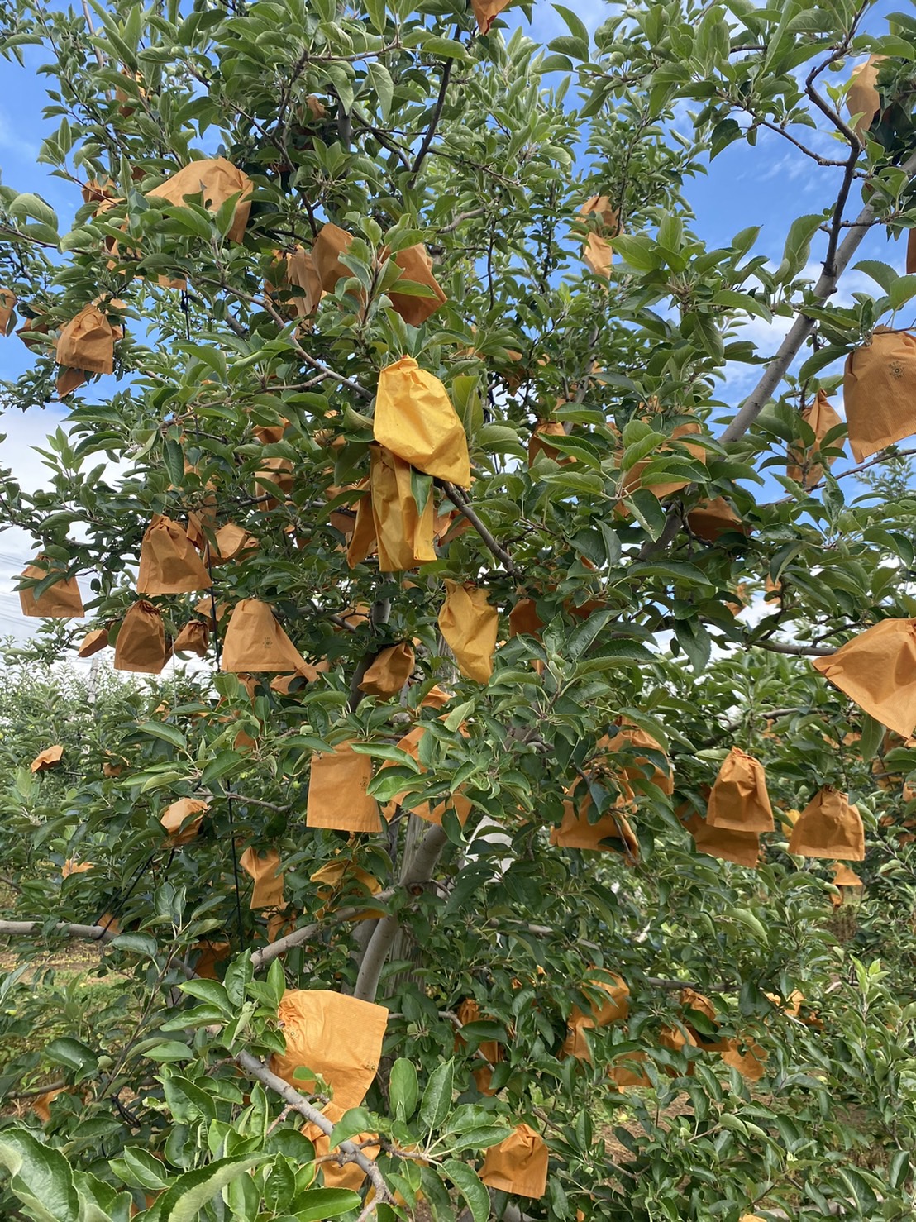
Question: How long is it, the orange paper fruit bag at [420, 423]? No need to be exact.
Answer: 0.17 m

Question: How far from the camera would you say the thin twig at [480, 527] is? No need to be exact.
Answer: 1.25 m

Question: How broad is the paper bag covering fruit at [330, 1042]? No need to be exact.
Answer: 0.15 m

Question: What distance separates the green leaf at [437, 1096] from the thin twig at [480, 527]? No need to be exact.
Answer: 0.71 m

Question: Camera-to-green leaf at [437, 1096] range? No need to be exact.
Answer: 0.97 m

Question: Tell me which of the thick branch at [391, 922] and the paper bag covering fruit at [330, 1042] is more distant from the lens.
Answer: The thick branch

